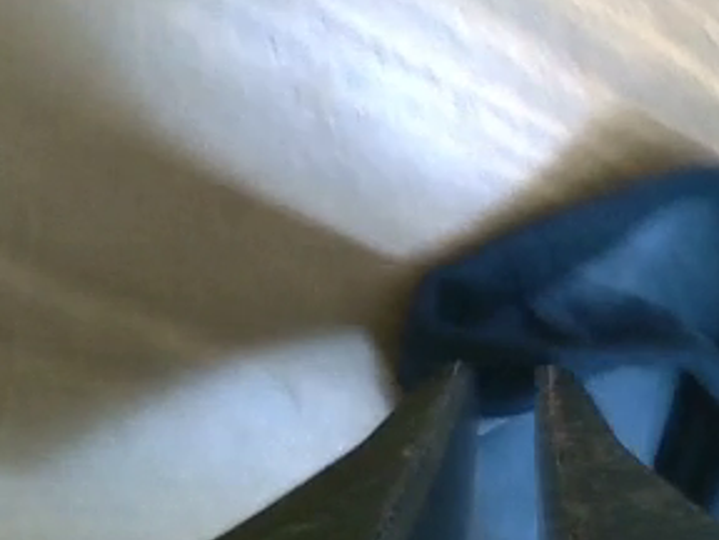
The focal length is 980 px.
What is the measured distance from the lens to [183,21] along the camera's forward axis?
0.417 feet

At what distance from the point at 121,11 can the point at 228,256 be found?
0.036 metres

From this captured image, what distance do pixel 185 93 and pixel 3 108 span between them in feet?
0.069

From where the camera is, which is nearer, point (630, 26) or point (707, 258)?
point (630, 26)

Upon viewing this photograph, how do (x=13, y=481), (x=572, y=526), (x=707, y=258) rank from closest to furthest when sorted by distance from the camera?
(x=572, y=526)
(x=13, y=481)
(x=707, y=258)

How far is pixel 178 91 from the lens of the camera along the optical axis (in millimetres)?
130

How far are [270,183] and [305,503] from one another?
0.058 metres

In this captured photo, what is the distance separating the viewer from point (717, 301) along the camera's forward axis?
0.178 m

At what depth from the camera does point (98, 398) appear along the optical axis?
5.62 inches

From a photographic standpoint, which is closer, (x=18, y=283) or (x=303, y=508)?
(x=303, y=508)

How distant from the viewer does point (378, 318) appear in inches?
6.18

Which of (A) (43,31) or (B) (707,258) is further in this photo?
(B) (707,258)

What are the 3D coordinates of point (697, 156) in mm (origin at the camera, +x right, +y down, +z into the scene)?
(62, -21, 172)

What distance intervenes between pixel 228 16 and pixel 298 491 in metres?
0.063

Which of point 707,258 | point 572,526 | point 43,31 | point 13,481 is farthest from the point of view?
point 707,258

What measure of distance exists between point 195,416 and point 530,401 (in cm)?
5.3

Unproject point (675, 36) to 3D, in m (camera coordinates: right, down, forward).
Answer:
(0.053, -0.040, 0.160)

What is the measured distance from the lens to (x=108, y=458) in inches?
5.81

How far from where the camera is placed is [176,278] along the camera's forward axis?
140 millimetres

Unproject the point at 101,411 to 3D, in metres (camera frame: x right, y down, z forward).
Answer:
(-0.035, 0.020, 0.144)

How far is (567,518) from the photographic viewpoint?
8.4cm

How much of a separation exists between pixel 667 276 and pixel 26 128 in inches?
4.25

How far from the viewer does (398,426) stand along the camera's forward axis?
0.116 m
